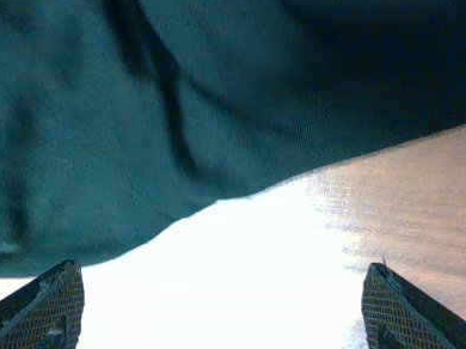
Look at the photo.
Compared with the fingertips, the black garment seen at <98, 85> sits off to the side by 5.7 cm to the left.
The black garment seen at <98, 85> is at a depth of 17.4 cm.
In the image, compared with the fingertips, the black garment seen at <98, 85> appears higher.
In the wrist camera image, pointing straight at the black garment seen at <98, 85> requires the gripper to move up.
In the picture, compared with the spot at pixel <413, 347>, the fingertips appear higher.
